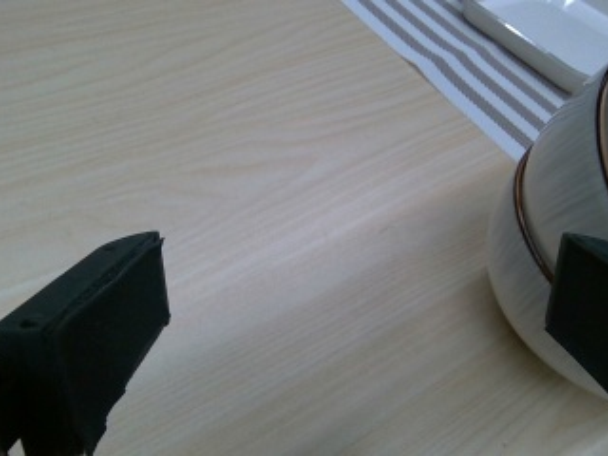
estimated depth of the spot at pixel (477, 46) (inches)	13
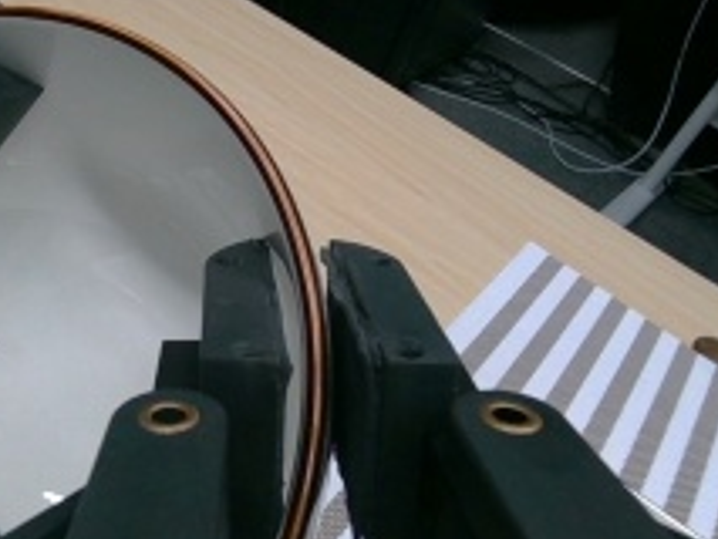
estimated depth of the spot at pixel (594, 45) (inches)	91
